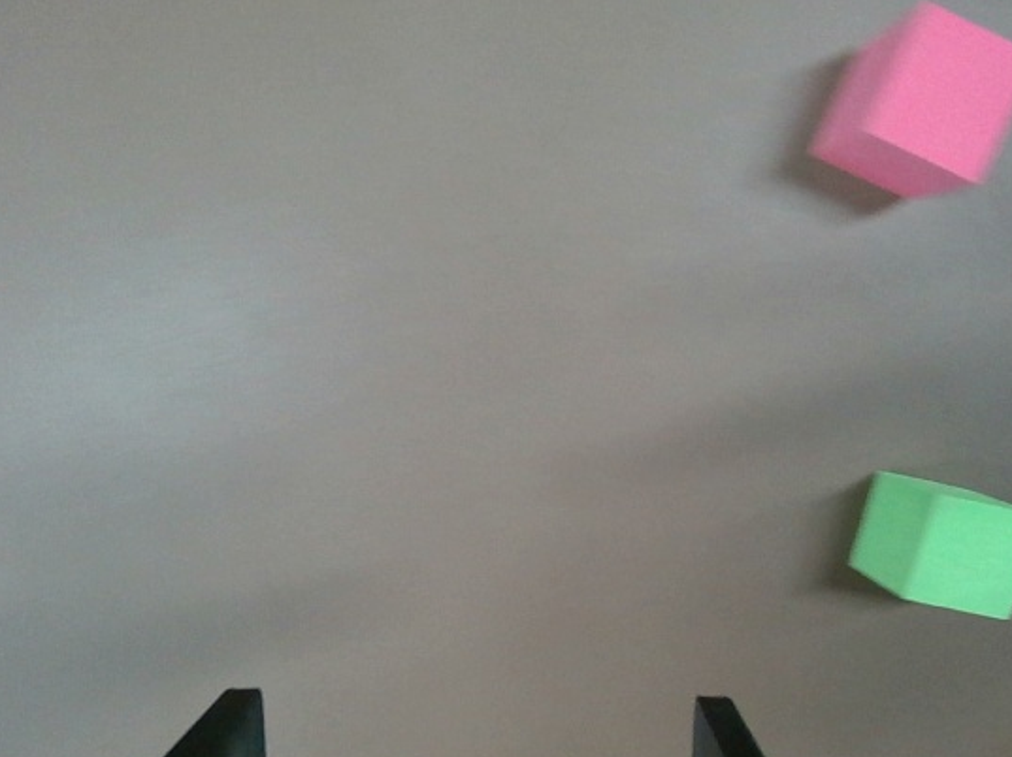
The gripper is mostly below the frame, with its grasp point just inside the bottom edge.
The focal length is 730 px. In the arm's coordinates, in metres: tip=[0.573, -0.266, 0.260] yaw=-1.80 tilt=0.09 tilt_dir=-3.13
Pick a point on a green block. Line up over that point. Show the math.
Green block: pixel (945, 547)
Spot straight below the gripper: (499, 487)
Error right in the picture ≈ 0.227 m
Error up in the picture ≈ -0.024 m
Picture right, in the arm's axes = (cos(yaw), sin(yaw)) = (cos(-1.80), sin(-1.80)) = (-0.227, -0.974)
Picture up, in the arm's axes = (-sin(yaw), cos(yaw)) = (0.974, -0.227)
Move = error right × picture right + error up × picture up = 0.227 × (-0.227, -0.974) + (-0.024) × (0.974, -0.227) = (-0.075, -0.216) m
Goal = tip + move = (0.573, -0.266) + (-0.075, -0.216) = (0.498, -0.482) m
Length of the move = √((-0.075)² + (-0.216)²) = 0.229 m
Lined up before moving (within 0.02 m)? 0.229 ≥ 0.02, so no
